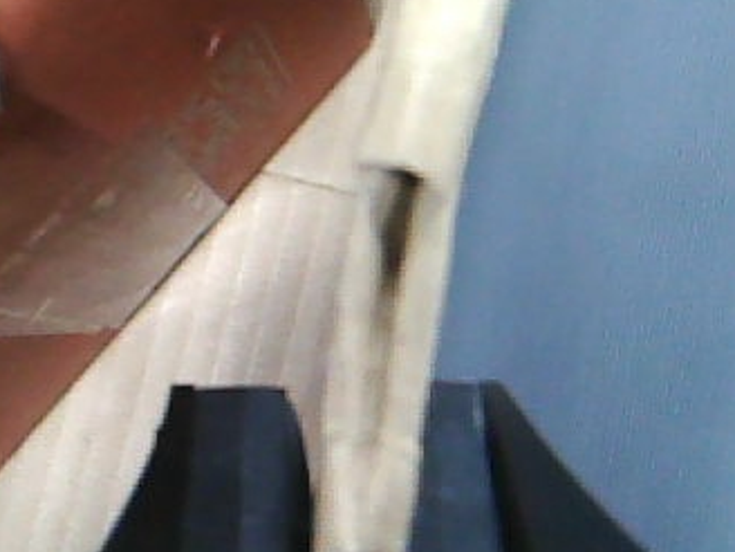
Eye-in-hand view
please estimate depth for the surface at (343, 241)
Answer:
11.0 inches
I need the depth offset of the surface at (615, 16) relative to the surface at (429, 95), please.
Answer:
16.1 inches
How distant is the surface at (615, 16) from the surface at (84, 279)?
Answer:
13.5 inches
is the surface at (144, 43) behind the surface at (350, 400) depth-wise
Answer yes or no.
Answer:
Yes
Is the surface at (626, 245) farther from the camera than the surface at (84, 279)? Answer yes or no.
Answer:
Yes
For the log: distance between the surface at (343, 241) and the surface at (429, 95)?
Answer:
7.5 inches
